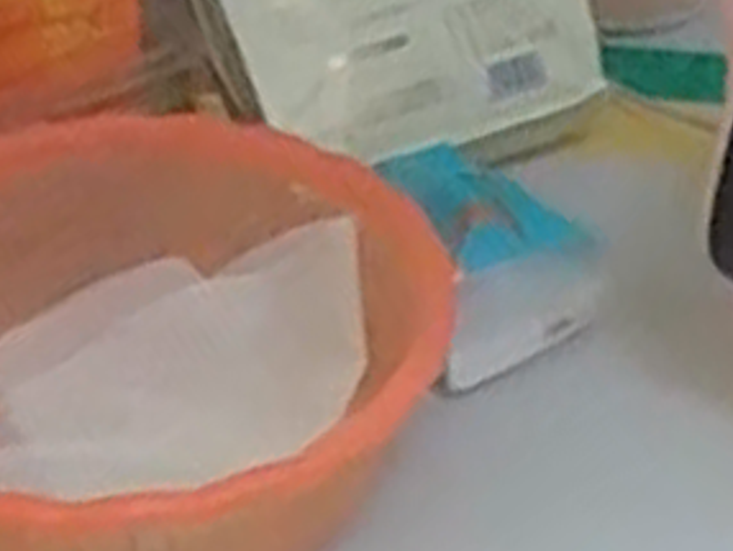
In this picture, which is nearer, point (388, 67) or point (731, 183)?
point (731, 183)

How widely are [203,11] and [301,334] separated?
6.99 inches

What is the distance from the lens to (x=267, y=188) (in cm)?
77.2

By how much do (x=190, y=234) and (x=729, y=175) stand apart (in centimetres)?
24.7

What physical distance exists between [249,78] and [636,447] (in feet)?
0.806

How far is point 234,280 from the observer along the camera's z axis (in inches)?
30.12

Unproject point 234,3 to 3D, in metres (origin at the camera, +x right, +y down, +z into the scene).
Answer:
(-0.062, -0.128, 0.826)

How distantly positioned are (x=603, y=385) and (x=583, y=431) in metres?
0.022

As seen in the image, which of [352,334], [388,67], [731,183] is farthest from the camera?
[388,67]

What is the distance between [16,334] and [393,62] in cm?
22.3

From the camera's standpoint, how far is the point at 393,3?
852 millimetres

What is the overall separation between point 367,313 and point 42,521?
0.182 metres

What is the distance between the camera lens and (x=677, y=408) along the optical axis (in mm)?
771

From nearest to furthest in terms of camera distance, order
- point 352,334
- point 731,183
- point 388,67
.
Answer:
point 731,183 < point 352,334 < point 388,67

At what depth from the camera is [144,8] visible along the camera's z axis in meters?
0.812

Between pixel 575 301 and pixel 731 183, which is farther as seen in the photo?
pixel 575 301

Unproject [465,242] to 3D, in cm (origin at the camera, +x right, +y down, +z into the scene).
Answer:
(4.2, -1.4, 74.3)

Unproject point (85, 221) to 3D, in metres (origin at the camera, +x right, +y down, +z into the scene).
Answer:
(-0.120, -0.023, 0.759)

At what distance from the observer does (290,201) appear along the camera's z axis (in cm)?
77.5

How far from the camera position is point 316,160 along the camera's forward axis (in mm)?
772

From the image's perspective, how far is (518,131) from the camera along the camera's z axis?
0.873m

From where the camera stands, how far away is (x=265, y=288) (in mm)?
762
